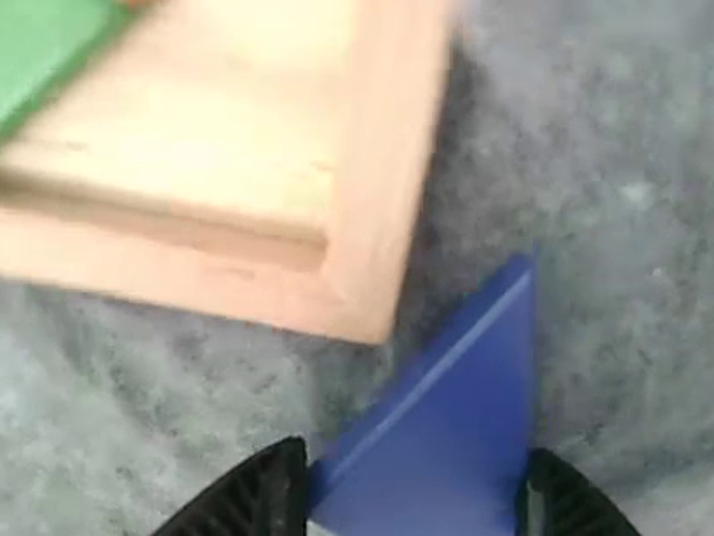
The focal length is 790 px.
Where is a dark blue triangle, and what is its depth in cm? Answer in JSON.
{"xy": [418, 482], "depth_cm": 11.6}
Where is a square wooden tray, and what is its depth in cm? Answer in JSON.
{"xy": [229, 164], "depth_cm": 10.5}
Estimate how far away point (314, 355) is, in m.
0.120
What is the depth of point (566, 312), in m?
0.114
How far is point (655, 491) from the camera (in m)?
0.128
